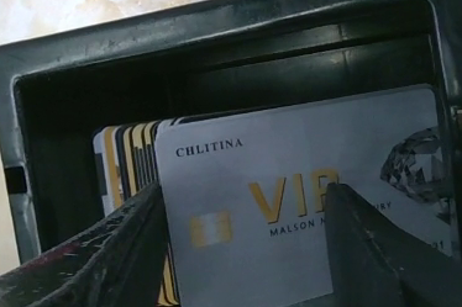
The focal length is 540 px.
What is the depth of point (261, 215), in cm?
14.7
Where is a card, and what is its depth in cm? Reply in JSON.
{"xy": [250, 164], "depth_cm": 14.6}
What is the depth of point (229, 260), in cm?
14.5
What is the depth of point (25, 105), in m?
0.14
